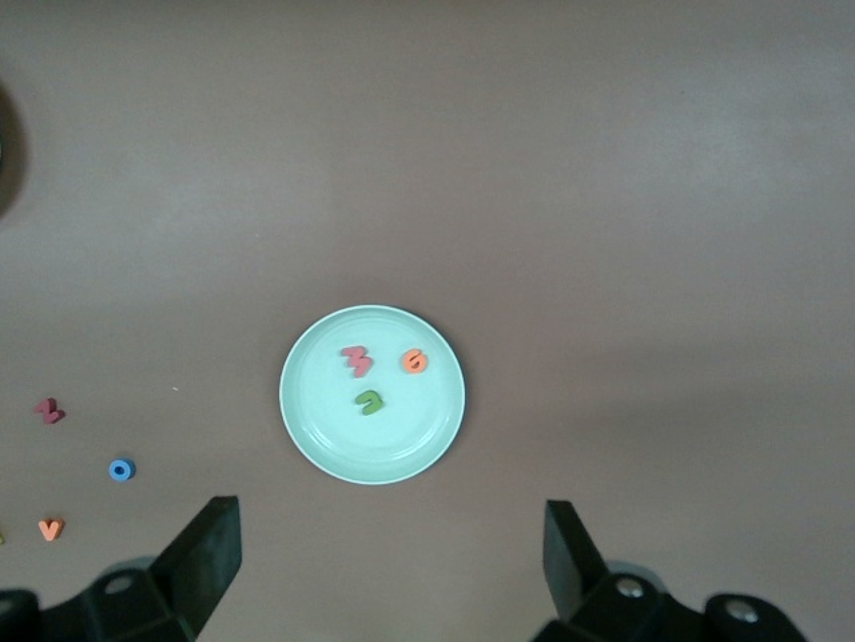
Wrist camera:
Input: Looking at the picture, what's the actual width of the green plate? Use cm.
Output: 19.9 cm
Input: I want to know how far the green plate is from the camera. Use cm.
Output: 58.2 cm
